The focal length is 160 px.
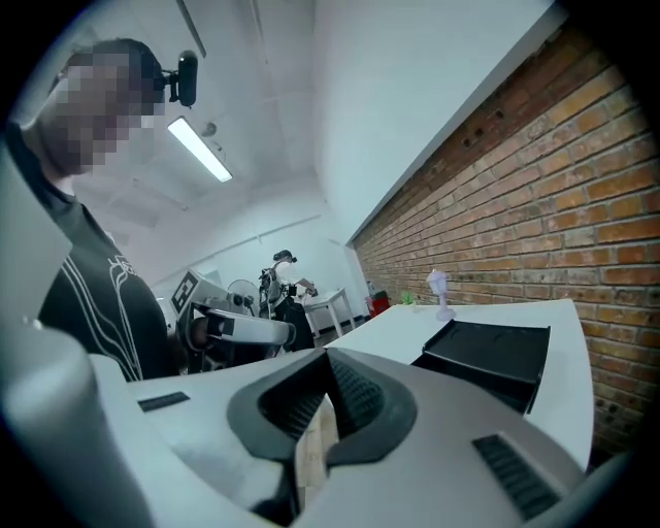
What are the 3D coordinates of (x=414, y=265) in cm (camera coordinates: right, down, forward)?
(63.5, 0.5, 111.0)

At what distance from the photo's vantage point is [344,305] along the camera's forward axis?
2.351 meters

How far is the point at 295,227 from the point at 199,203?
199.7cm

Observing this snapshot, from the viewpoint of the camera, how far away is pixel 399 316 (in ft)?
2.188

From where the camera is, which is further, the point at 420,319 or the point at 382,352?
the point at 420,319

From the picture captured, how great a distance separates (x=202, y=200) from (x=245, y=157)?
4.430 ft

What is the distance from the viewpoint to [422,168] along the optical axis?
70.8 cm

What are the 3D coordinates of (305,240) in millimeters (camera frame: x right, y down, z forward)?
(-419, -398, 2535)

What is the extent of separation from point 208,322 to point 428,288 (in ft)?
3.959

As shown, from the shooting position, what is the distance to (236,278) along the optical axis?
2.379m

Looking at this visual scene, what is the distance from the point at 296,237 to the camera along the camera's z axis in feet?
8.273

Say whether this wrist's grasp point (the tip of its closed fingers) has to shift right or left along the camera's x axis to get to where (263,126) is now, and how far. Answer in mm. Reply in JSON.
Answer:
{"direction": "left", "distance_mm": 832}

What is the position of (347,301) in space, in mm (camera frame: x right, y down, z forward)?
(222, 515, 2133)

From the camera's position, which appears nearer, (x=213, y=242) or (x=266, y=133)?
(x=266, y=133)

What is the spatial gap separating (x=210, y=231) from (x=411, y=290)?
316.1 cm

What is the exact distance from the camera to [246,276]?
7.870 ft

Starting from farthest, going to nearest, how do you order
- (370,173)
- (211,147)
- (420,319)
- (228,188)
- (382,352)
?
(228,188), (211,147), (370,173), (420,319), (382,352)

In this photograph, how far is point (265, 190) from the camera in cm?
249.7

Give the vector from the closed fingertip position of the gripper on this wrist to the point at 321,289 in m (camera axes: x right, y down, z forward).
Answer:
(-0.153, 0.344, 2.394)

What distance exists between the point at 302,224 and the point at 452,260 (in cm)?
224.0

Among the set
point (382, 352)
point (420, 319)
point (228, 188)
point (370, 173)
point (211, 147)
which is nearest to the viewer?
point (382, 352)

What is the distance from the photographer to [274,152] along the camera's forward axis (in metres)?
1.958

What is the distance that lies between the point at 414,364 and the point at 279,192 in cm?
290.6

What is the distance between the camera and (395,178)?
793mm

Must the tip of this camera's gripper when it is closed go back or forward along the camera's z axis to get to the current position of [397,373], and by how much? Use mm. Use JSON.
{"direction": "back", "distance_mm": 45}

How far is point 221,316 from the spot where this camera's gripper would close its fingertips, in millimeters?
124

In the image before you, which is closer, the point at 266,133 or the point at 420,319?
the point at 420,319
